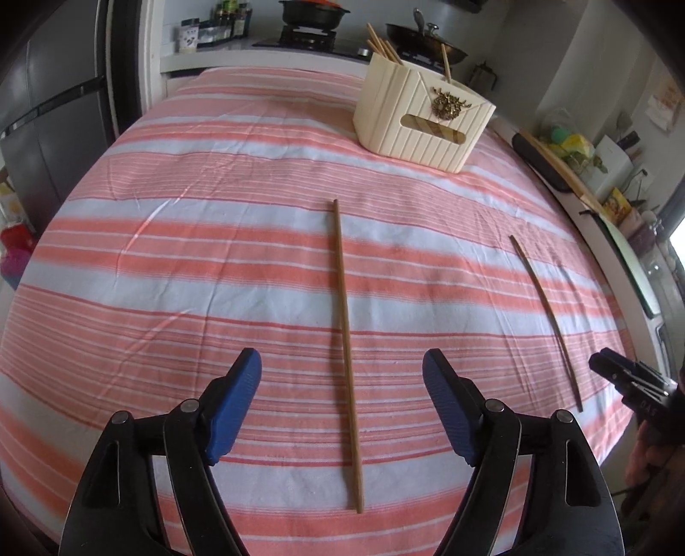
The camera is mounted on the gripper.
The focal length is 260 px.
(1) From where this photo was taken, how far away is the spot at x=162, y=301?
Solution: approximately 0.143 meters
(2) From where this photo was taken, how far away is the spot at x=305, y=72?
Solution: approximately 0.509 meters
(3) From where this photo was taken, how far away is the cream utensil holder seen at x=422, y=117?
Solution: approximately 0.264 meters
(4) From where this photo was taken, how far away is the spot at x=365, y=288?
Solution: approximately 0.187 meters
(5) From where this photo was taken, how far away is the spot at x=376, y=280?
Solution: approximately 0.194 meters
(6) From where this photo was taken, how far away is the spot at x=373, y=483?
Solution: approximately 0.113 meters
